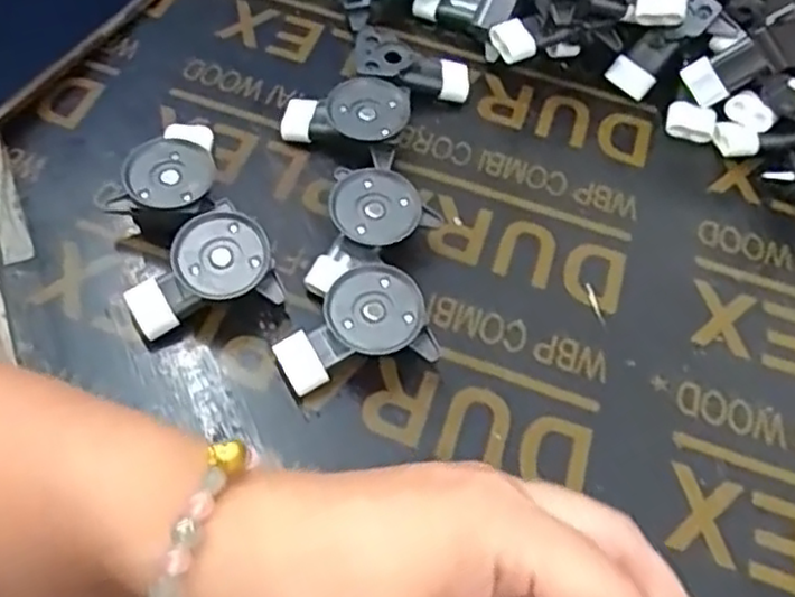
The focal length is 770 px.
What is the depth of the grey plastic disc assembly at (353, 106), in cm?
41.4
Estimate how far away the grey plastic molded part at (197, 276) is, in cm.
35.7
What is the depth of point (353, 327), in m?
0.33
